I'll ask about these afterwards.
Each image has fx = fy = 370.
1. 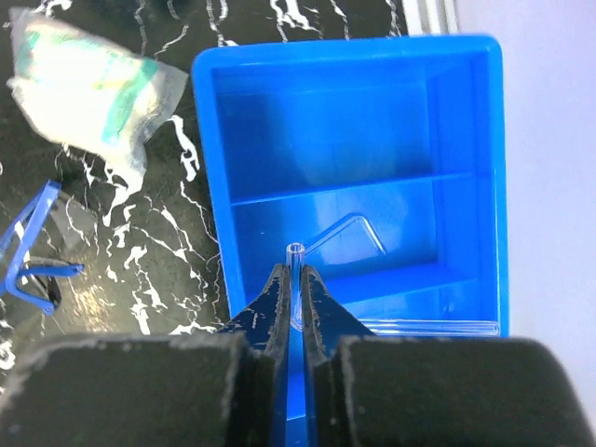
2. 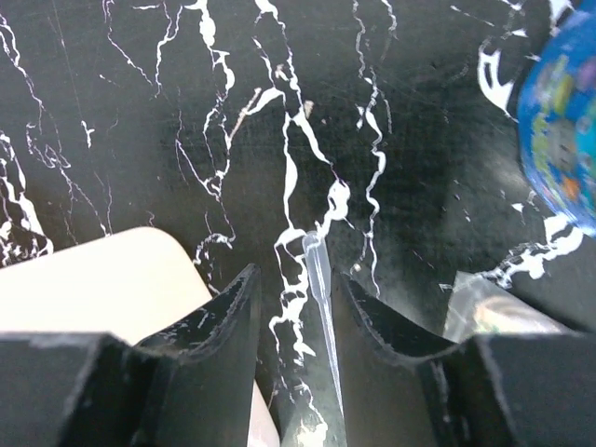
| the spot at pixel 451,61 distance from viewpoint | 16.1 cm |
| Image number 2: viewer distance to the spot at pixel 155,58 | 19.7 cm |
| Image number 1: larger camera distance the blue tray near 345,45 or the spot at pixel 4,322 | the spot at pixel 4,322 |
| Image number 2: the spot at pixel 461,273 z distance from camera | 18.3 cm |
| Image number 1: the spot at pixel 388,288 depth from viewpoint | 29.4 cm |
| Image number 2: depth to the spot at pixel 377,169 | 18.2 cm |
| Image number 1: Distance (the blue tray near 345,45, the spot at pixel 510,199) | 23.0 cm |
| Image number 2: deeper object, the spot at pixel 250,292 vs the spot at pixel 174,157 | the spot at pixel 174,157 |
